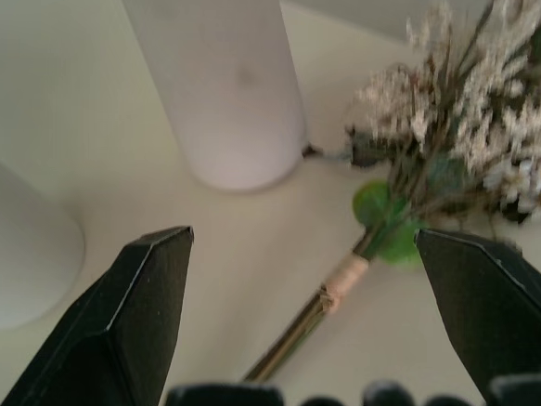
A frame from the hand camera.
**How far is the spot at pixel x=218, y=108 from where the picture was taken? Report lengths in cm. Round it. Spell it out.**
nineteen centimetres

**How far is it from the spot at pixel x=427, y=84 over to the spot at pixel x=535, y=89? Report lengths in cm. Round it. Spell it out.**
five centimetres

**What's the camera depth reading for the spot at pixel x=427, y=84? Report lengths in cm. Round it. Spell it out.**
nineteen centimetres

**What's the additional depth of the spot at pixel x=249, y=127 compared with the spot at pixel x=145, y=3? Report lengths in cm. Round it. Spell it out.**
five centimetres

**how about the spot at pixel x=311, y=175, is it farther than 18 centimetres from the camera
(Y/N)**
Y

